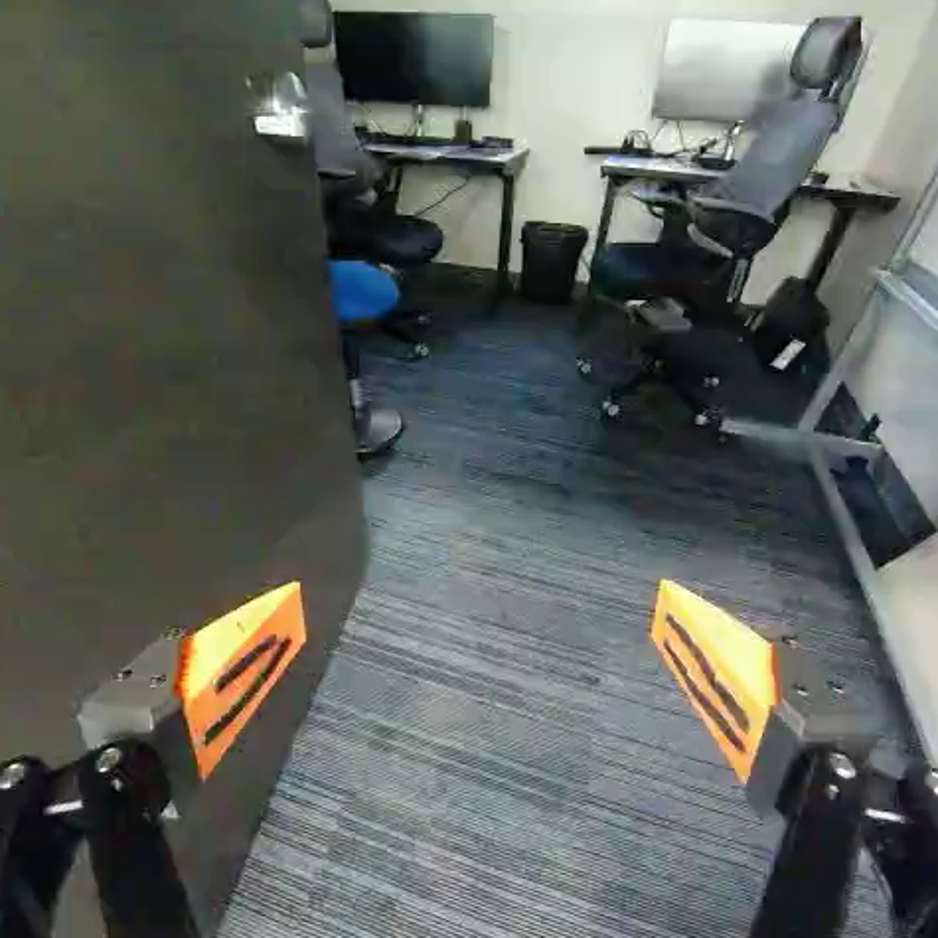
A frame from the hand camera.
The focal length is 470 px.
The physical width of the bin seen at (553,259) comes out to 0.3 metres.
Measured from the camera, the dark door seen at (56,429) is 0.4 metres away.
In this image, the depth of the bin seen at (553,259) is roughly 2.7 metres.
